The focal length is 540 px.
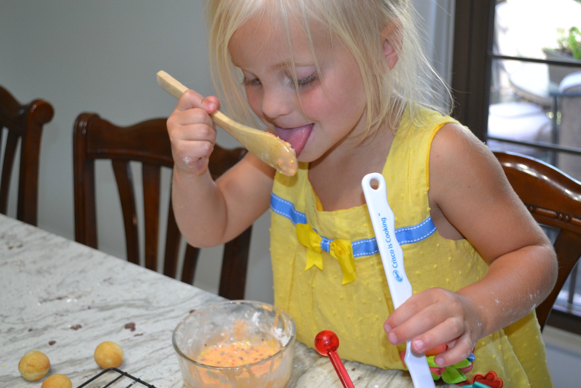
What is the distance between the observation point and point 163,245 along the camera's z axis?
2.19 metres

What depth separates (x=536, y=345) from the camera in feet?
2.91

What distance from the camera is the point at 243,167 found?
1001 mm

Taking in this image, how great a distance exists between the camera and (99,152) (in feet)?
4.06

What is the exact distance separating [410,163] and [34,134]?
3.25ft

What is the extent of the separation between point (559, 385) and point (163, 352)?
123 centimetres

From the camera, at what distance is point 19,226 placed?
1092 mm

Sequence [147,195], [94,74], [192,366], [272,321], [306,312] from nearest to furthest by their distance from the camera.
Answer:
[192,366], [272,321], [306,312], [147,195], [94,74]

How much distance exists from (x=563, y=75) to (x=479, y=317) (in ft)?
3.33

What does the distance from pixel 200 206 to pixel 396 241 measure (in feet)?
1.47

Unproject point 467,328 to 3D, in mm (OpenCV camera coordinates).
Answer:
(188, 143, 577)

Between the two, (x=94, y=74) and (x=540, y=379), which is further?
(x=94, y=74)

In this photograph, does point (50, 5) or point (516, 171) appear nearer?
point (516, 171)

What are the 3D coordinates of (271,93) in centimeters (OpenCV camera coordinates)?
(-2, -13, 69)

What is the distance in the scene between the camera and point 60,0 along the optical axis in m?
2.28

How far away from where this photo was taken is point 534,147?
1476 millimetres

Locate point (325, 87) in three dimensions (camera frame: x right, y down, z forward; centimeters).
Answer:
(5, -14, 70)

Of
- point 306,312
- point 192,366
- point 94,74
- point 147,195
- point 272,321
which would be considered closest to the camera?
point 192,366

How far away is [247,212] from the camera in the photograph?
1.01 m

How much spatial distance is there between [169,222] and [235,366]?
1.79 feet

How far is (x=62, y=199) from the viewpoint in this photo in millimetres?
2594

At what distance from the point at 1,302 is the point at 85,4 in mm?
1656
